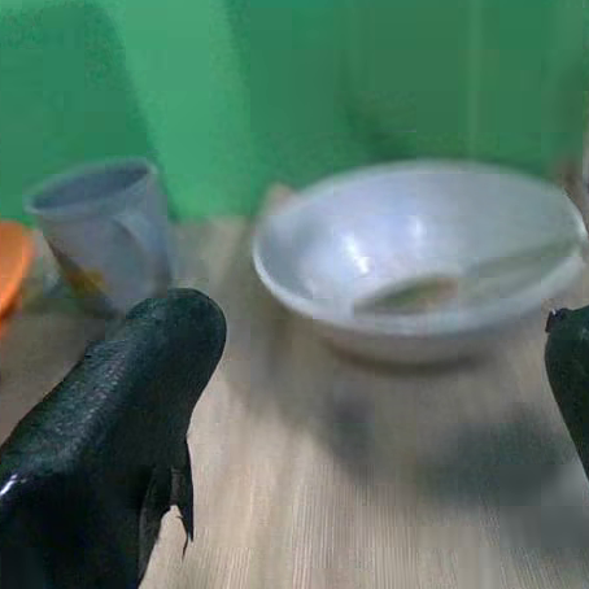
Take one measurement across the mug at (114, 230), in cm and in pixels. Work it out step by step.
Actual span: about 7.5 cm
Opposite edges: (57, 262), (165, 204)
Span in pixels = sqrt((165 - 57)^2 + (262 - 204)^2) = 123 px
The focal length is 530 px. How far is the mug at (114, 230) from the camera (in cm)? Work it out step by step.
Depth = focal length * actual span / span in pixels = 530 * 7.5 / 123 = 32.3 cm
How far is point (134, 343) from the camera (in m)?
0.073
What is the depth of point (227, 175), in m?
0.418
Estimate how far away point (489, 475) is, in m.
0.209
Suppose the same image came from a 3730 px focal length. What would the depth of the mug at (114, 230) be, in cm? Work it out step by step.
Depth = focal length * actual span / span in pixels = 3730 * 7.5 / 123 = 227.4 cm
